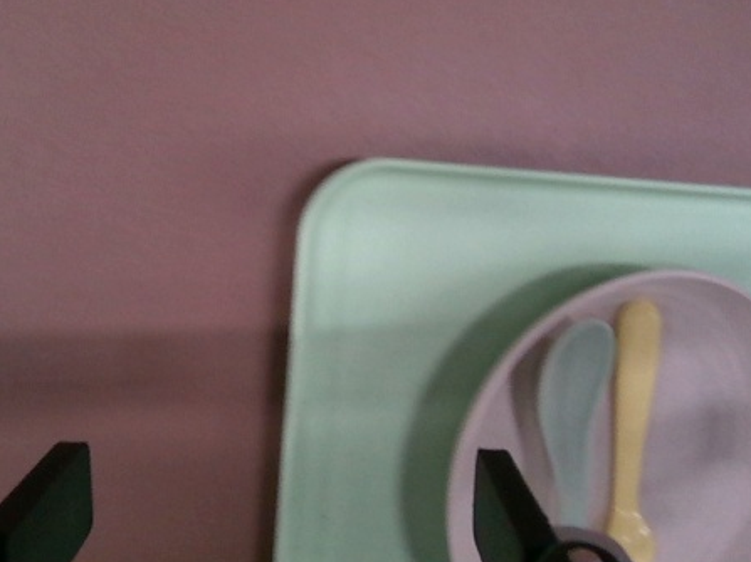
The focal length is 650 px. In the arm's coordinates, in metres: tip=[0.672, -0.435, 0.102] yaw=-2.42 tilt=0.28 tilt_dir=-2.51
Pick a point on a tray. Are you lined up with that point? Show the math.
Tray: at (429, 264)
Spot straight below the gripper: (230, 367)
Gap right in the image ≈ 0.087 m
Gap up in the image ≈ 0.037 m
Image right, in the arm's axes = (cos(yaw), sin(yaw)) = (cos(-2.42), sin(-2.42)) = (-0.751, -0.661)
Image up, in the arm's axes = (-sin(yaw), cos(yaw)) = (0.661, -0.751)
Move = gap right * image right + gap up * image up = 0.087 * (-0.751, -0.661) + 0.037 * (0.661, -0.751) = (-0.041, -0.085) m
Target = tip + move = (0.672, -0.435) + (-0.041, -0.085) = (0.631, -0.520) m
Distance to move = sqrt((-0.041)^2 + (-0.085)^2) = 0.094 m
Lined up (within 0.02 m)? 0.094 >= 0.02, so no
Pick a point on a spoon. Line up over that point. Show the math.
Spoon: at (578, 364)
Spot straight below the gripper: (230, 367)
Gap right in the image ≈ 0.156 m
Gap up in the image ≈ -0.012 m
Image right, in the arm's axes = (cos(yaw), sin(yaw)) = (cos(-2.42), sin(-2.42)) = (-0.751, -0.661)
Image up, in the arm's axes = (-sin(yaw), cos(yaw)) = (0.661, -0.751)
Move = gap right * image right + gap up * image up = 0.156 * (-0.751, -0.661) + (-0.012) * (0.661, -0.751) = (-0.125, -0.094) m
Target = tip + move = (0.672, -0.435) + (-0.125, -0.094) = (0.547, -0.529) m
Distance to move = sqrt((-0.125)^2 + (-0.094)^2) = 0.156 m
Lined up already (within 0.02 m)? 0.156 >= 0.02, so no
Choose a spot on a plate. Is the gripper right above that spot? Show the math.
Plate: at (728, 450)
Spot straight below the gripper: (230, 367)
Gap right in the image ≈ 0.250 m
Gap up in the image ≈ -0.068 m
Image right, in the arm's axes = (cos(yaw), sin(yaw)) = (cos(-2.42), sin(-2.42)) = (-0.751, -0.661)
Image up, in the arm's axes = (-sin(yaw), cos(yaw)) = (0.661, -0.751)
Move = gap right * image right + gap up * image up = 0.250 * (-0.751, -0.661) + (-0.068) * (0.661, -0.751) = (-0.233, -0.114) m
Target = tip + move = (0.672, -0.435) + (-0.233, -0.114) = (0.439, -0.549) m
Distance to move = sqrt((-0.233)^2 + (-0.114)^2) = 0.259 m
Lined up (within 0.02 m)? 0.259 >= 0.02, so no
